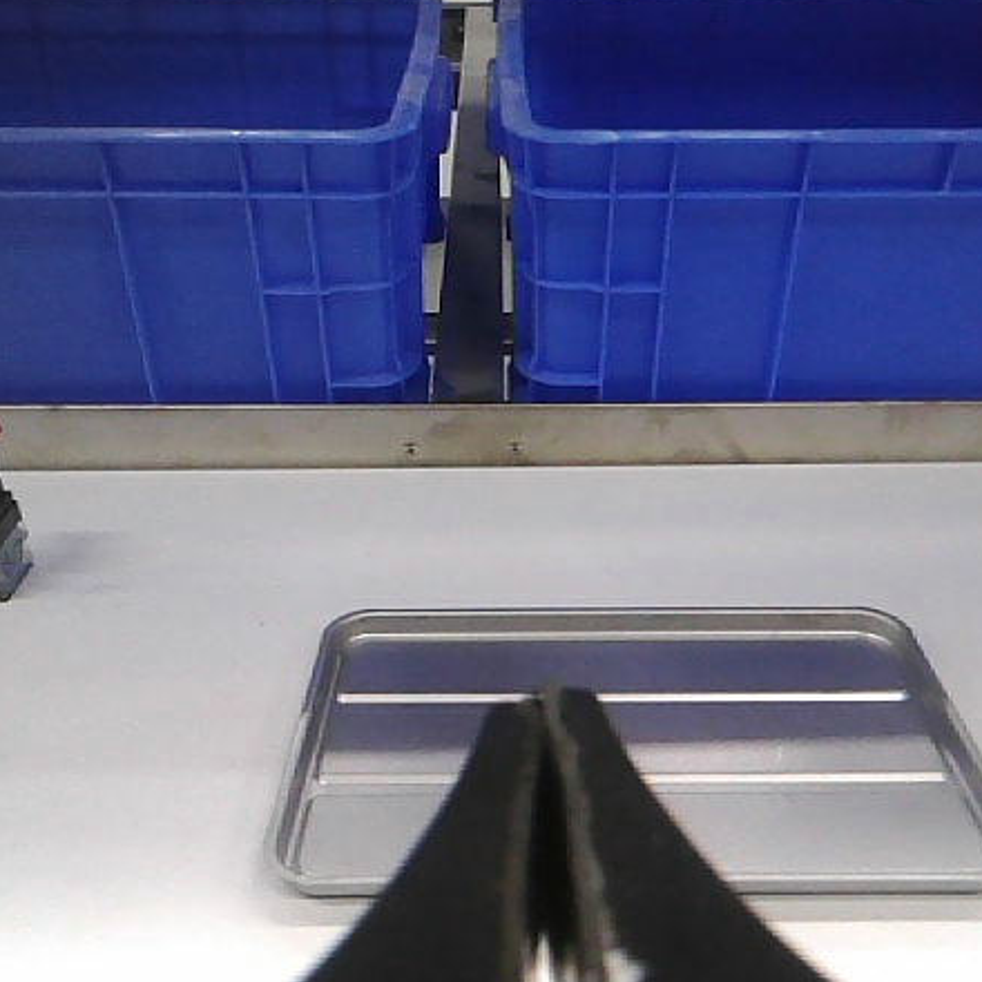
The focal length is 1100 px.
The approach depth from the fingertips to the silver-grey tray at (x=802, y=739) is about 24.2cm.
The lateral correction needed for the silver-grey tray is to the right.
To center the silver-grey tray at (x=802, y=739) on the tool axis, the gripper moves 9.5cm right and 15.6cm down.
